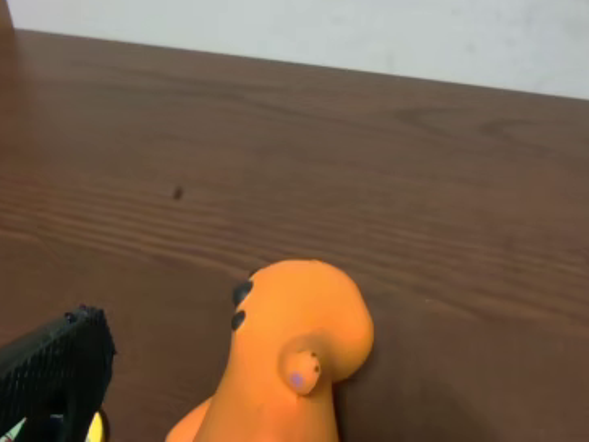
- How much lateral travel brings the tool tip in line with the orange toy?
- 2.1 cm to the left
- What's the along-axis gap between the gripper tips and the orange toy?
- roughly 10.4 cm
